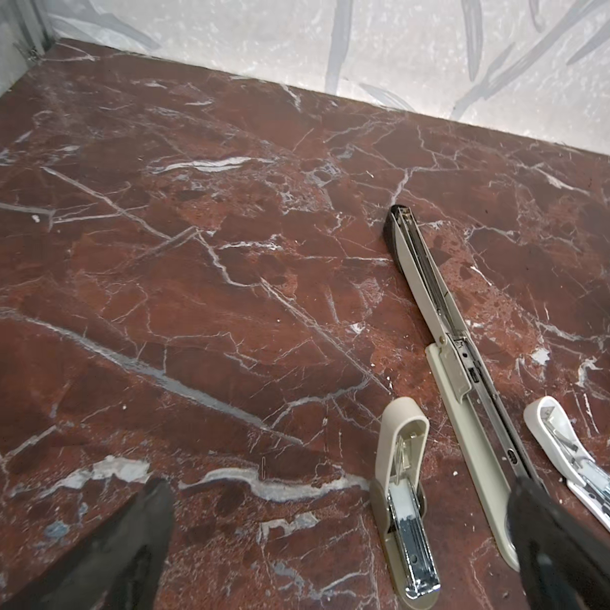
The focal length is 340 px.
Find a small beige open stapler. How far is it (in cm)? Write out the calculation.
Pixel: (401, 476)
Endpoints: (372, 506), (425, 502)
Span in pixels = sqrt((425 - 372)^2 + (506 - 502)^2) = 53 px
Physical span: about 3.3 cm
Depth = focal length * physical span / span in pixels = 340 * 3.3 / 53 = 21.2 cm
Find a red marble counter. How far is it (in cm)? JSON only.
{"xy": [117, 265], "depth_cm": 27.8}
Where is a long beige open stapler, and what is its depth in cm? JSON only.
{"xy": [448, 338], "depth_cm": 27.1}
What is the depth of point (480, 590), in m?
0.209
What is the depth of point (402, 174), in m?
0.423
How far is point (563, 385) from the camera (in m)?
0.304
